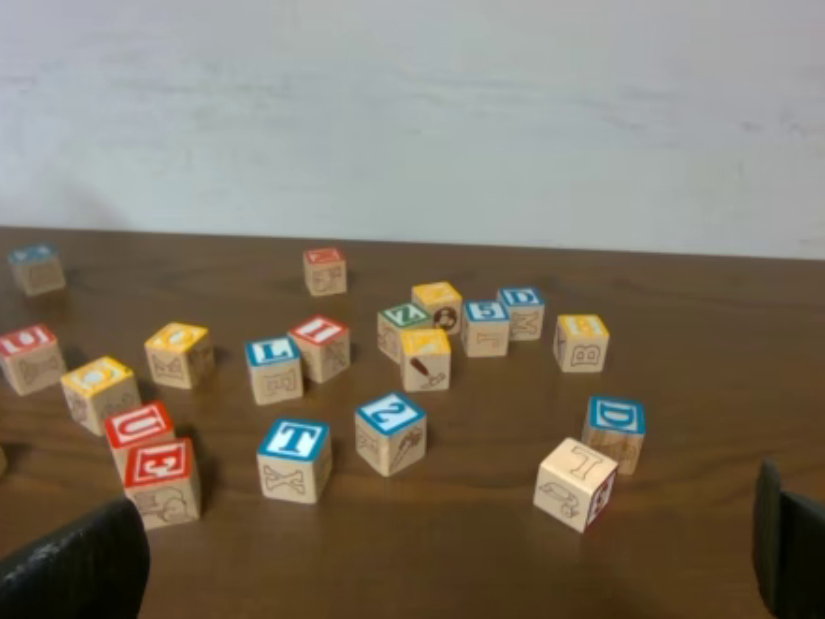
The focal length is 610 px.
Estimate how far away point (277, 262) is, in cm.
56.6
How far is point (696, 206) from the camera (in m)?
0.61
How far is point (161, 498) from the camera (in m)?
0.29
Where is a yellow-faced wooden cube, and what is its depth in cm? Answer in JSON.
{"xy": [100, 384], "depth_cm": 34.7}
